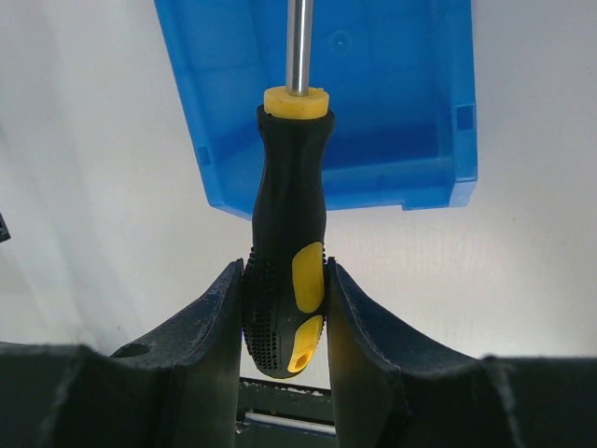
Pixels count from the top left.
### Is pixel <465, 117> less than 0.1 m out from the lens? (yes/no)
no

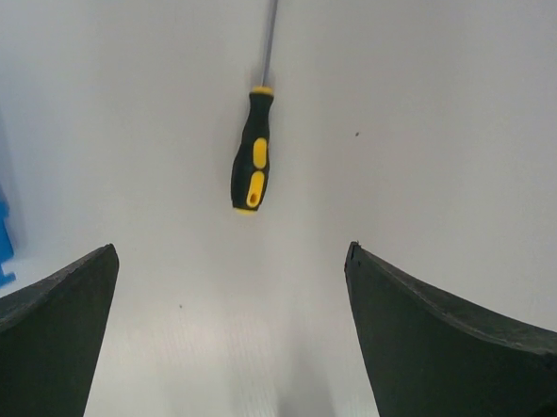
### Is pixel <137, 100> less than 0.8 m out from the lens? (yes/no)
yes

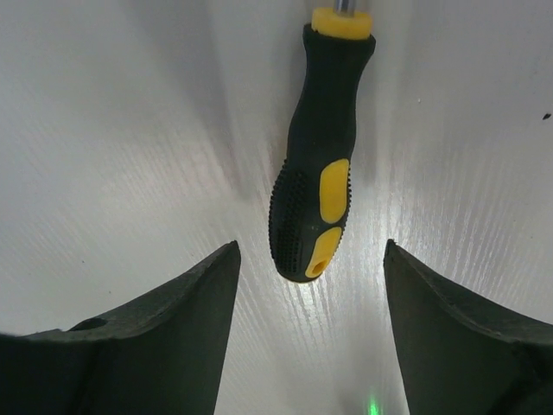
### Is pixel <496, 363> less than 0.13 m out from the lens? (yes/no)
yes

